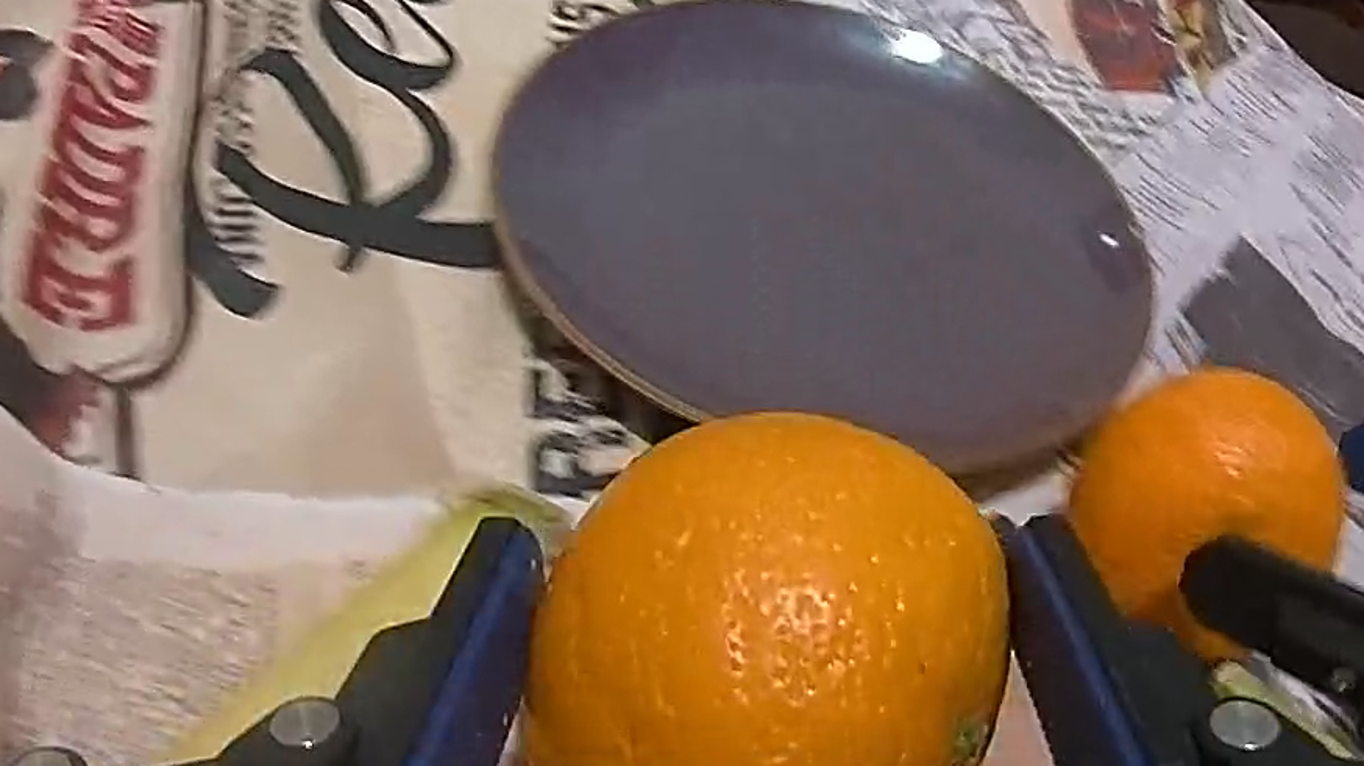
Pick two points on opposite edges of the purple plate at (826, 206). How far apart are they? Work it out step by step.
Actual size ≈ 19.1 cm
Opposite edges: (495, 145), (1154, 314)
Size in the image = sqrt((1154 - 495)^2 + (314 - 145)^2) = 680 px
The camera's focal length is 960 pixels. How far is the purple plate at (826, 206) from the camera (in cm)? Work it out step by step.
Depth = focal length * actual size / size in the image = 960 * 19.1 / 680 = 27.0 cm
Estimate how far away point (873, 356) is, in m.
0.249
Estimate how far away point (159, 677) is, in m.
0.152
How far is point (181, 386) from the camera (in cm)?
20.3
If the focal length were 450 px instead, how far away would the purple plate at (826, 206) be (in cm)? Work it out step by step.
Depth = focal length * actual size / size in the image = 450 * 19.1 / 680 = 12.6 cm
